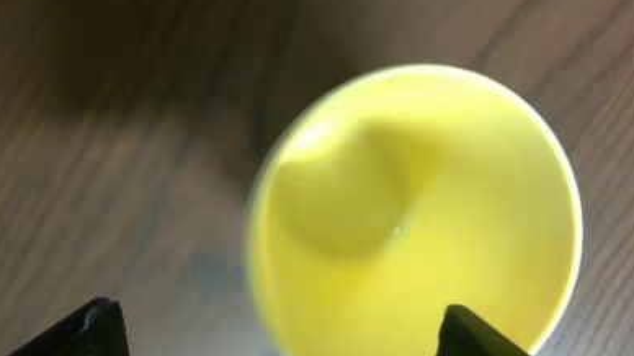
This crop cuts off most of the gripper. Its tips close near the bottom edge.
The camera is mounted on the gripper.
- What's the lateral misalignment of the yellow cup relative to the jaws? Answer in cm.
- Right: 5.0 centimeters.
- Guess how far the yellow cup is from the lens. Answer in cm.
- Around 19.1 centimeters.
